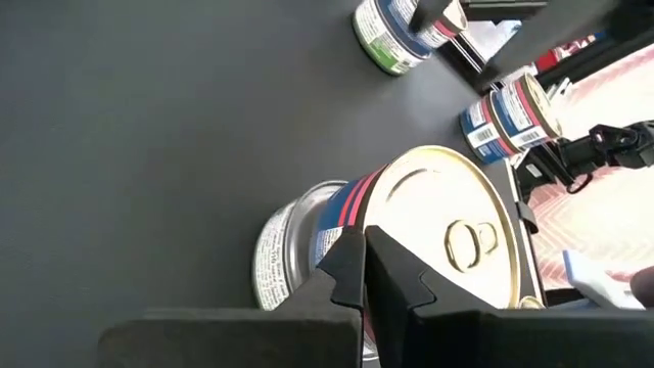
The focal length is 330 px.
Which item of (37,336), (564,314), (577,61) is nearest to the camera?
(564,314)

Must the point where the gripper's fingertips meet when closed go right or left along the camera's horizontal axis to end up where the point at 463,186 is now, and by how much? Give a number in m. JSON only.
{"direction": "right", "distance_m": 0.051}

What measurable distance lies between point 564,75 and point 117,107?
58.5 centimetres

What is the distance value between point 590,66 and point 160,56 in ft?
1.874

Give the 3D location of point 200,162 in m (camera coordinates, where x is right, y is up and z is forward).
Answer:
(-0.064, 0.013, 0.165)

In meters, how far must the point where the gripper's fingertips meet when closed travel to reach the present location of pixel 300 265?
0.037

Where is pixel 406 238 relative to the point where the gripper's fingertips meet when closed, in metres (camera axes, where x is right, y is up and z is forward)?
(0.018, 0.000, 0.013)

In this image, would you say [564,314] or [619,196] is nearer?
[564,314]

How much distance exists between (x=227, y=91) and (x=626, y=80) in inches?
106.89

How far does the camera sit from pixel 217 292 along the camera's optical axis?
14.6 centimetres

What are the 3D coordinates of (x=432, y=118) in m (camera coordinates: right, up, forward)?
(0.115, 0.077, 0.368)

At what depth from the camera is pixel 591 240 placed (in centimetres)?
185.8

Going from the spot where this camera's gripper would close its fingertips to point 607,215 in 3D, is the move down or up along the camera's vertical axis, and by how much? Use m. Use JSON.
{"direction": "down", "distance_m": 0.138}

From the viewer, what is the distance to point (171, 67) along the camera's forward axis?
0.570ft

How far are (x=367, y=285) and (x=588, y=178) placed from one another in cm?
78.9

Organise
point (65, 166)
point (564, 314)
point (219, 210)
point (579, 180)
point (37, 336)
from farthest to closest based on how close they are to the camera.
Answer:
point (579, 180) → point (219, 210) → point (65, 166) → point (37, 336) → point (564, 314)

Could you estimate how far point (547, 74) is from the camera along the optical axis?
1.663ft

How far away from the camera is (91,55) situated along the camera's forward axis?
0.488 feet

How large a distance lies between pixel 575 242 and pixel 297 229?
2296 millimetres

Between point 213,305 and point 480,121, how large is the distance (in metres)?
0.364

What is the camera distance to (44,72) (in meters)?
0.134

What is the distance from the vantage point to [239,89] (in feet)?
0.655

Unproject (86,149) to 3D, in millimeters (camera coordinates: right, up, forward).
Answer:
(-99, 15, 133)

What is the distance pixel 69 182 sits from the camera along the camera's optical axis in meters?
0.125

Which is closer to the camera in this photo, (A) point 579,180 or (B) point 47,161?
(B) point 47,161

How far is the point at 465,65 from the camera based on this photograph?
49.7 centimetres
